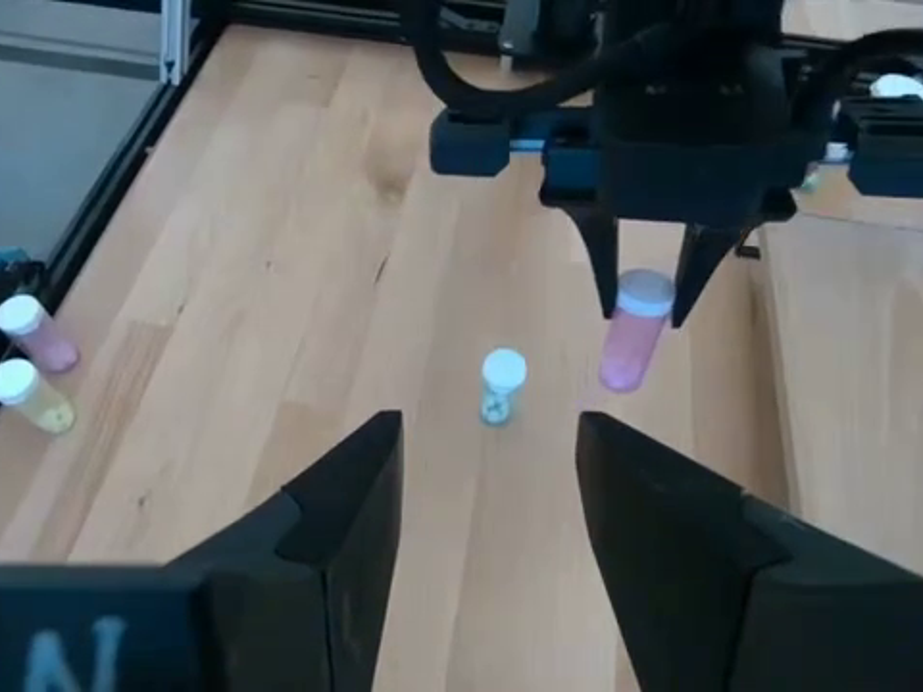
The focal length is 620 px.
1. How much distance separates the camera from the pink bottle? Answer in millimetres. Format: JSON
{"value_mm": 288}
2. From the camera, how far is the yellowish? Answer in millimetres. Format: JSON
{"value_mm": 366}
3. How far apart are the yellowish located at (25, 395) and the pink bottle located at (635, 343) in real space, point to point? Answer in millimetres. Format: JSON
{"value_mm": 346}
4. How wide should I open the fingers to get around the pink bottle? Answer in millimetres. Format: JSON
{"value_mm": 24}
